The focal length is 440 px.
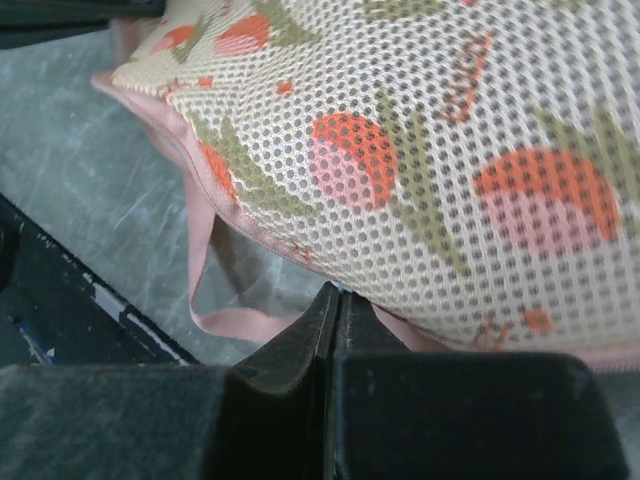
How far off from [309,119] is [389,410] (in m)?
0.104

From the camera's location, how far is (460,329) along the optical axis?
0.341ft

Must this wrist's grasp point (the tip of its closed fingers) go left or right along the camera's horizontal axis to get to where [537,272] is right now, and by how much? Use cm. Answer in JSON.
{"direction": "right", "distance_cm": 4.0}

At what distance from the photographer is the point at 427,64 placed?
112 mm

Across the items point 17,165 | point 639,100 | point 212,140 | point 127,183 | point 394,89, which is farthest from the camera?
point 17,165

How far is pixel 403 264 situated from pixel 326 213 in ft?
0.084

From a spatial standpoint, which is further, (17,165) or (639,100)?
(17,165)

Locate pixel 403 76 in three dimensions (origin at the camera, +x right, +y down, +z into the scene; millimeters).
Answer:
(23, -44, 115)

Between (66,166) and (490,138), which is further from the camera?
(66,166)

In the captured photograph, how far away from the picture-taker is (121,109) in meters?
0.278

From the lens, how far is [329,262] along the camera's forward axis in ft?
0.405

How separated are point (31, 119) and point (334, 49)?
30.7 centimetres

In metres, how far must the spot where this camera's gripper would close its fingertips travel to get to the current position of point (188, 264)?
0.111

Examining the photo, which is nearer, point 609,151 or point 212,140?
point 609,151

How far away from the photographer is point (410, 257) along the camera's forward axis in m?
0.108

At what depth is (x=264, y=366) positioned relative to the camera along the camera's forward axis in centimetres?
7.9

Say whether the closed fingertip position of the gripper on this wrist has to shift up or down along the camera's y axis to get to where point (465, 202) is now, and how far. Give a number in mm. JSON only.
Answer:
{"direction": "up", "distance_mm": 27}

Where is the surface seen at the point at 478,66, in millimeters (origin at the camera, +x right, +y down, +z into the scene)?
(39, -43, 103)

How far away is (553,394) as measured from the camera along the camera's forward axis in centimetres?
3.0

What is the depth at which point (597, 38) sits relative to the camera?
9.1 centimetres

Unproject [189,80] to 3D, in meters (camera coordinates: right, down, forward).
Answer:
(-0.045, -0.056, 0.155)

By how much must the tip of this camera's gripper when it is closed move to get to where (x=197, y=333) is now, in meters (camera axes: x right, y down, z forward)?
(-0.070, 0.029, 0.075)

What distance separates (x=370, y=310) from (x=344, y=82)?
0.064 m

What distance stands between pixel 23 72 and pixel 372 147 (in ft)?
1.182

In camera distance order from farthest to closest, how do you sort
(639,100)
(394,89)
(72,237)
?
1. (72,237)
2. (394,89)
3. (639,100)

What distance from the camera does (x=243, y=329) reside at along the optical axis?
0.653ft

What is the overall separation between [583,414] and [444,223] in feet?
0.246
